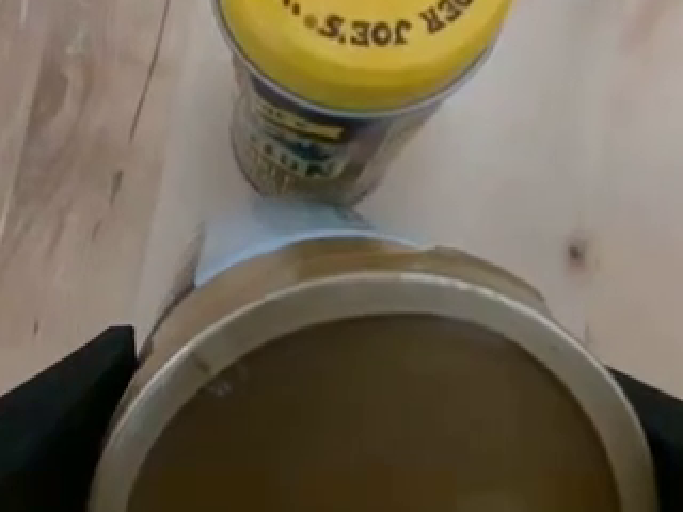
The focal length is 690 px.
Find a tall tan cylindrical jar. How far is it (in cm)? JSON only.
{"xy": [376, 466], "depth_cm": 6.9}
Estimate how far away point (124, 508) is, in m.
0.068
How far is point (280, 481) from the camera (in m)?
0.068
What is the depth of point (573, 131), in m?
0.215
